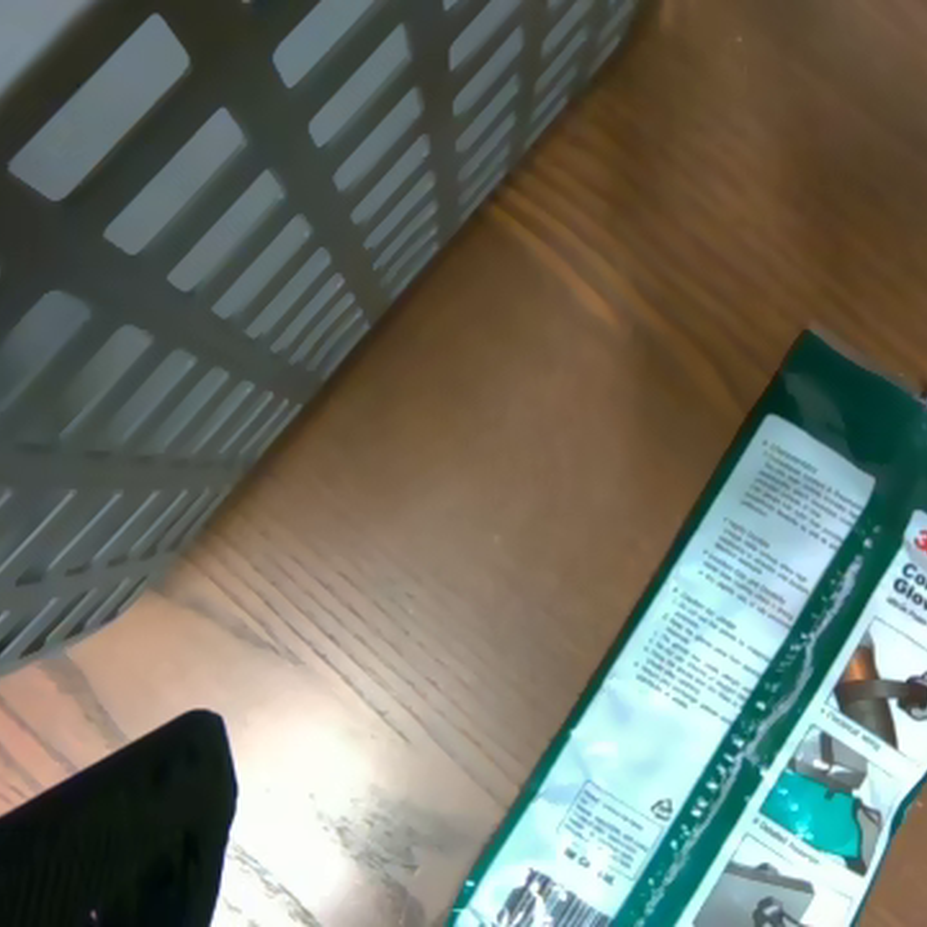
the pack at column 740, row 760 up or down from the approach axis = down
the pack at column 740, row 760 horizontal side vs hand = right
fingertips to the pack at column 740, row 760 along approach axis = 6.6 in
